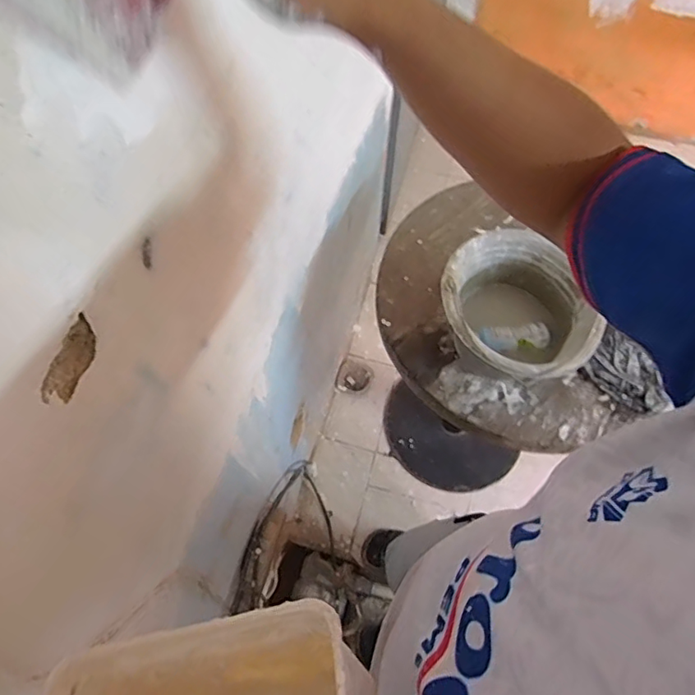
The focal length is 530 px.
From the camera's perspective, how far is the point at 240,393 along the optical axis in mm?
797

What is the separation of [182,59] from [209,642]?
41.0 cm

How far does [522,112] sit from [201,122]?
0.265m

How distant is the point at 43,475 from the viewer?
0.383 metres

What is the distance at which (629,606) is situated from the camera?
23.3cm

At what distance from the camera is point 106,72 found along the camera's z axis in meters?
0.314

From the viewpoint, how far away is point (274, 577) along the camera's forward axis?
145.0cm

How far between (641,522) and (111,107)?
1.244 feet

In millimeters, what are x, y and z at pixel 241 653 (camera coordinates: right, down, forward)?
(-72, 208, 359)

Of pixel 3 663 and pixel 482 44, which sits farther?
pixel 3 663

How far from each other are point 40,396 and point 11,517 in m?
0.087

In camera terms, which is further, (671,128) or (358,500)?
(671,128)

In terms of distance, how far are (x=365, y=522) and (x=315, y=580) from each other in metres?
0.220

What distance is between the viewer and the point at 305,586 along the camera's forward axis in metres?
1.466

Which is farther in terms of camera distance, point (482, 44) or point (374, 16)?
point (482, 44)

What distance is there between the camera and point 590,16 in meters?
2.080

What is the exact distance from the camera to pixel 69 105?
0.298 m

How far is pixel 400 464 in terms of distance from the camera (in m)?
1.653

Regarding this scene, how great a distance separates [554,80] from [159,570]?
0.646m

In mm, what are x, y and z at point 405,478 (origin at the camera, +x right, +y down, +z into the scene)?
(179, 404, 1630)

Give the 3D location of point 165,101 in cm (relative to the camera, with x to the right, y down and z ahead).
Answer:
(-13.3, -18.0, 38.6)

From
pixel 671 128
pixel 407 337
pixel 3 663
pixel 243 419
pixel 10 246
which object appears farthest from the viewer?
pixel 671 128

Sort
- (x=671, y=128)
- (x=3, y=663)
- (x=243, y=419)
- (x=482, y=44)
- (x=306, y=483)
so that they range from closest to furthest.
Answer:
1. (x=482, y=44)
2. (x=3, y=663)
3. (x=243, y=419)
4. (x=306, y=483)
5. (x=671, y=128)
